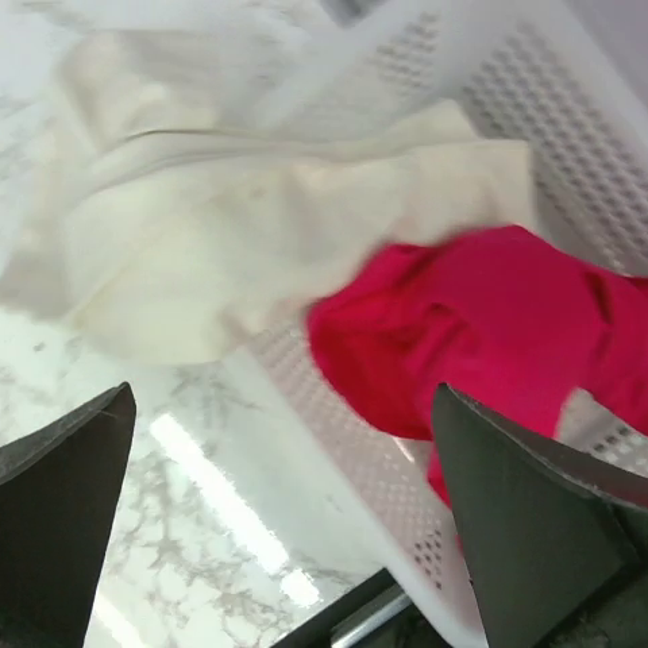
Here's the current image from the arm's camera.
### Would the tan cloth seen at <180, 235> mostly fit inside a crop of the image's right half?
no

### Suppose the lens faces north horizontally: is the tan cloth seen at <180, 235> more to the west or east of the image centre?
west

